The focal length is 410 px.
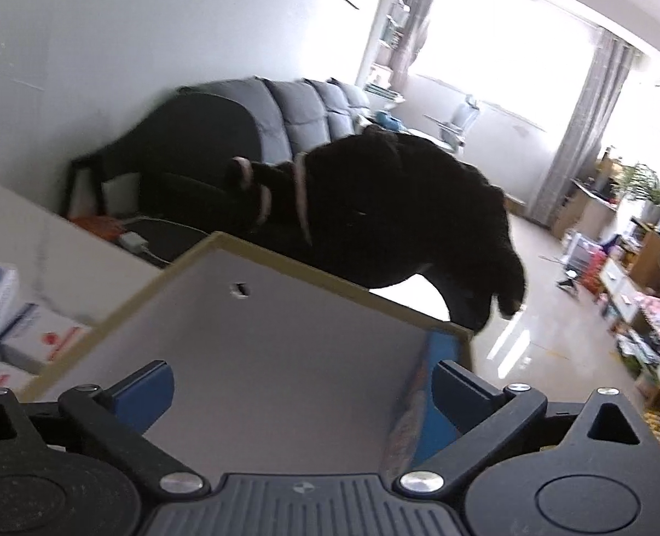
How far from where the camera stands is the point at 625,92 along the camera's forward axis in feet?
11.158

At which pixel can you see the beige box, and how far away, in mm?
[299, 321], 360 mm

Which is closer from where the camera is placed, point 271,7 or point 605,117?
point 271,7

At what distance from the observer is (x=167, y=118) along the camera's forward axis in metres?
1.023

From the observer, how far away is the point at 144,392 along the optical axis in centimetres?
10.2

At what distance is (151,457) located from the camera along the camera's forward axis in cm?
6.1

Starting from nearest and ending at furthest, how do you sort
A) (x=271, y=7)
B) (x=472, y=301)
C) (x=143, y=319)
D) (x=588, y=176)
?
1. (x=143, y=319)
2. (x=472, y=301)
3. (x=271, y=7)
4. (x=588, y=176)

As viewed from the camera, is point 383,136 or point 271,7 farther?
point 271,7

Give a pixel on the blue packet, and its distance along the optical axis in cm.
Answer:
[420, 414], 27.0 cm

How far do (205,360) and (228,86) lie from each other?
127.3 cm

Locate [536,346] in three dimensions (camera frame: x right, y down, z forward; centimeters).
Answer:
(120.4, 45.2, 213.8)

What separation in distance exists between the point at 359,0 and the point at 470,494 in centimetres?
325.7

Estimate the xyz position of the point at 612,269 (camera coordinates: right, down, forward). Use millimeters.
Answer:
(2315, 15, 2760)

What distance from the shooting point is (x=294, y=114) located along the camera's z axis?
1.861 m

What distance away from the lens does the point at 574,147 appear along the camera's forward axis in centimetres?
386.0

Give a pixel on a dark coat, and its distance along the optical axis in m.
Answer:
(381, 217), 0.865 m

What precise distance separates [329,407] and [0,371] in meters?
0.288

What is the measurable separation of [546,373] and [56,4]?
2.484 meters

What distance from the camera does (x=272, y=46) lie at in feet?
5.769

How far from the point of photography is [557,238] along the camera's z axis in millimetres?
4175
